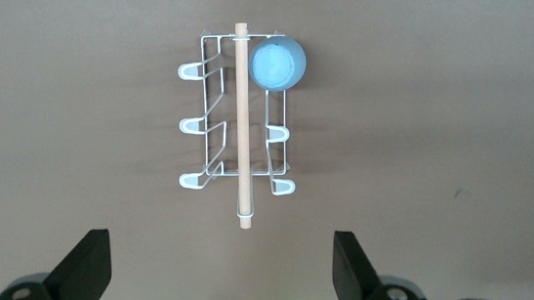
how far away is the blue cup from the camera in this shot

44.5 cm

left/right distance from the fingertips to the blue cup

right 4.8 cm

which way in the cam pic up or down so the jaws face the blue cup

up

